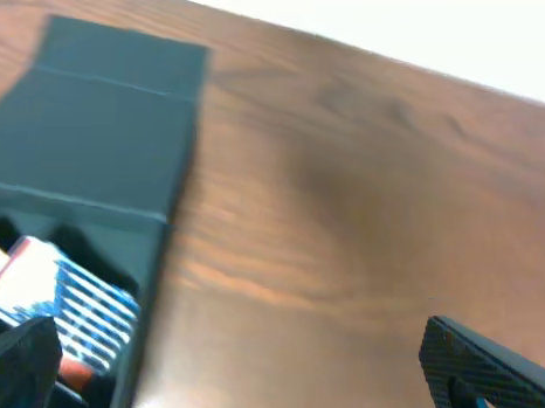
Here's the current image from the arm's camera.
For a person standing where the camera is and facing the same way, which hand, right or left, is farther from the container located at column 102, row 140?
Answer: right
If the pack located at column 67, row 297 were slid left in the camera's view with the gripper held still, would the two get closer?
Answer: no
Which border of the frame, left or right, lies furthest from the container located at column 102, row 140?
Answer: right
